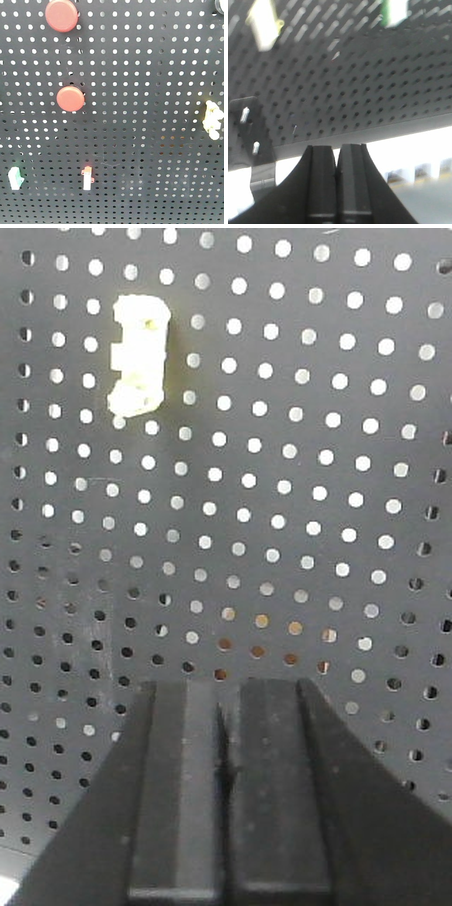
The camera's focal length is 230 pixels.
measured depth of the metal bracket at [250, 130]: 27.1 centimeters
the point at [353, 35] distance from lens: 25.3 centimeters
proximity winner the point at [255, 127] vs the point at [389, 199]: The point at [389, 199]
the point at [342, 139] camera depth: 30.8 centimeters
